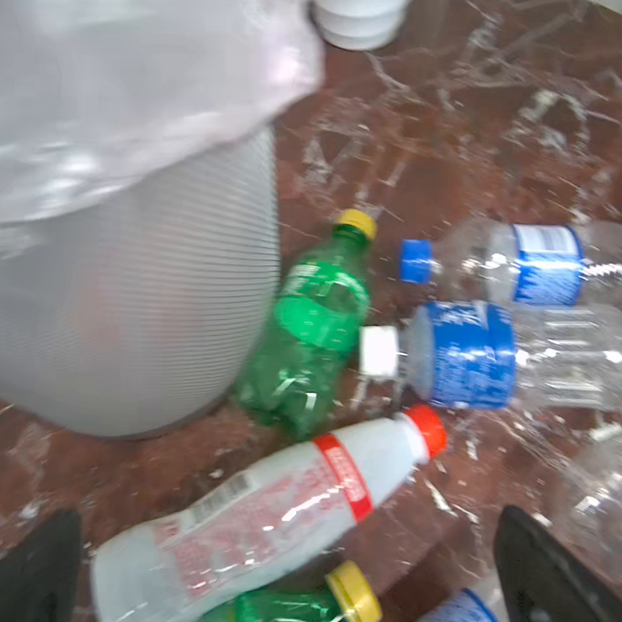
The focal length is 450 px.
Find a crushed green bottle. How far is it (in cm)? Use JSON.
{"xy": [287, 379], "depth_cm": 26.4}
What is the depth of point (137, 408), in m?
0.26
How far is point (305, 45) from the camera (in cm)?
16.4
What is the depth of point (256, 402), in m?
0.27
